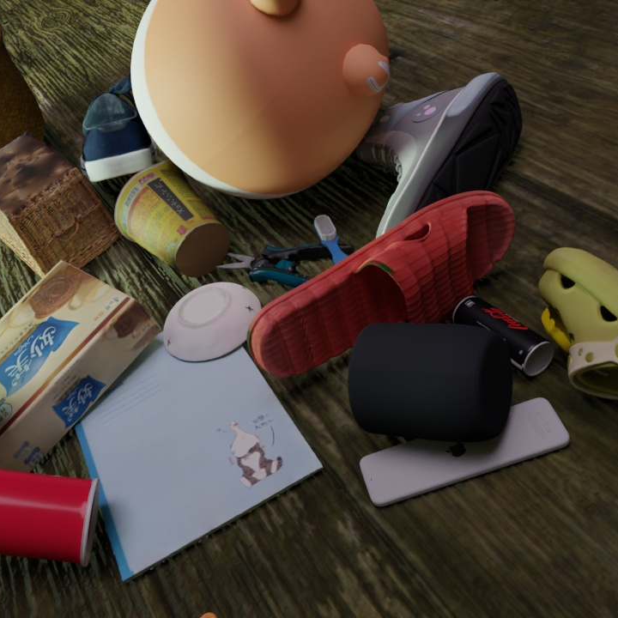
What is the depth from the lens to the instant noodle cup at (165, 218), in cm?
87.1
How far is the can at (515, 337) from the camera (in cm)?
62.8
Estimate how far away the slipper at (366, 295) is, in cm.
64.9
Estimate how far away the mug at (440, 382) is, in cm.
59.0
